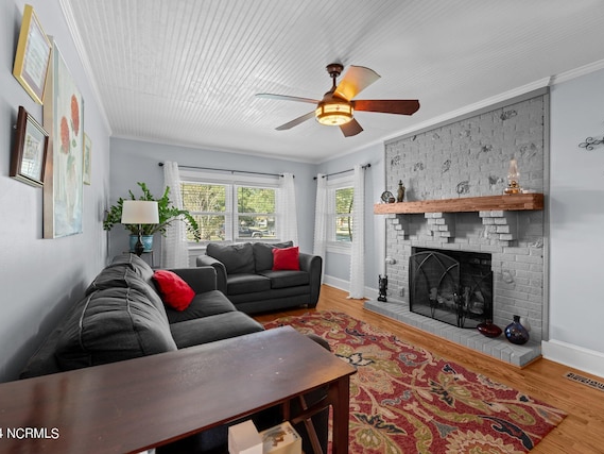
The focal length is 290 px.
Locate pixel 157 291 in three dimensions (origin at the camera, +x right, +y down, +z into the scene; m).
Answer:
(-1.23, 0.55, 2.50)

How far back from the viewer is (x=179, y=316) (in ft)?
8.00

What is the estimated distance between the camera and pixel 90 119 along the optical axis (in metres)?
2.69

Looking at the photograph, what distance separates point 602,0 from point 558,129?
46.2 inches

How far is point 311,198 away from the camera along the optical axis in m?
6.05

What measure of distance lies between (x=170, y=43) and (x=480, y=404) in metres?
3.36

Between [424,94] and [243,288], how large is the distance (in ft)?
9.90

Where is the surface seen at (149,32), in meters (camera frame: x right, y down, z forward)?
(-1.06, -1.34, 2.03)

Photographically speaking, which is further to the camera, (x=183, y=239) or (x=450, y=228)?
(x=183, y=239)

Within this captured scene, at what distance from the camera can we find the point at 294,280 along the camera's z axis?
13.4 ft

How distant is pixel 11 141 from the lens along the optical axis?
1.04 m

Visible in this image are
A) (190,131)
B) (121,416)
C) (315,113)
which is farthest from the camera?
(190,131)

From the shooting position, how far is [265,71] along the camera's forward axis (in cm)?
255

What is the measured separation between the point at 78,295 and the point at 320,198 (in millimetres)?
4234

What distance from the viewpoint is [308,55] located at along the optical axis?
90.6 inches

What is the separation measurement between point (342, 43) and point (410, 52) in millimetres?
550

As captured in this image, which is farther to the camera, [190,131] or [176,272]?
[190,131]

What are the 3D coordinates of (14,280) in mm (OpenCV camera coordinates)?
(-1059, 196, 1082)

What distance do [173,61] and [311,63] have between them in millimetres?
1126

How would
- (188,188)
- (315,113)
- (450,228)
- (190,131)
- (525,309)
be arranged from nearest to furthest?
(315,113), (525,309), (450,228), (190,131), (188,188)

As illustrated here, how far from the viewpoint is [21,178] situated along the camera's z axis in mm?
1080

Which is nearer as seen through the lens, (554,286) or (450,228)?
(554,286)

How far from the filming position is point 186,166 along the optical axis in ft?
15.8
